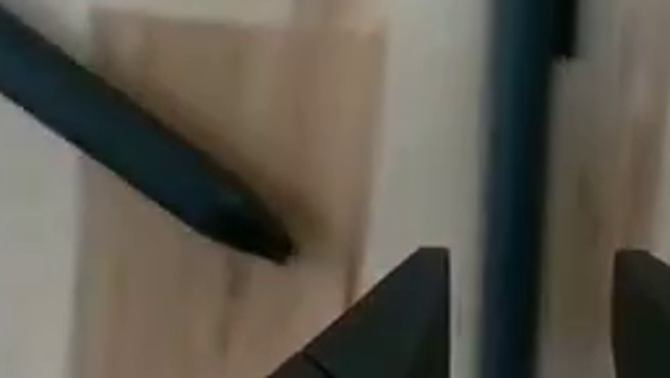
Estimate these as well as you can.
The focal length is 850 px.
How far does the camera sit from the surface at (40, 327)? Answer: Approx. 0.140 metres
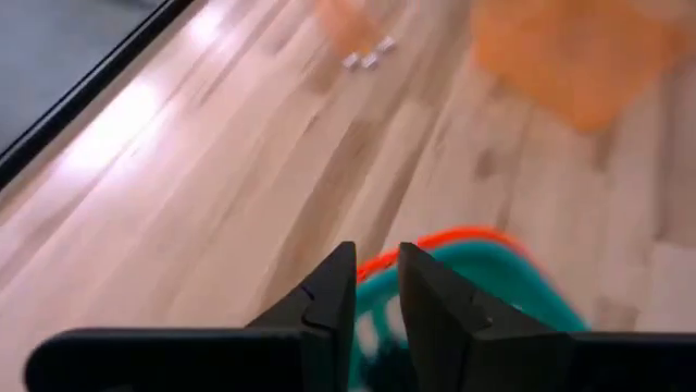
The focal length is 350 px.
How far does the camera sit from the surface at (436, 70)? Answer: Approx. 0.436 metres
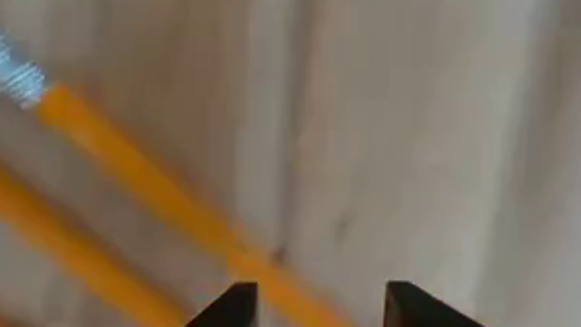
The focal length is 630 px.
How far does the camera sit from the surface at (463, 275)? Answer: Approx. 0.143 metres
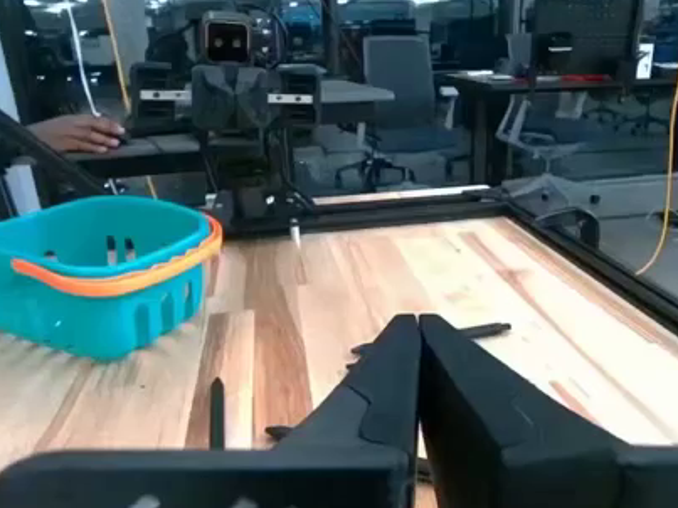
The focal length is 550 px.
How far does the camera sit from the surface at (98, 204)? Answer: Approx. 0.625 metres
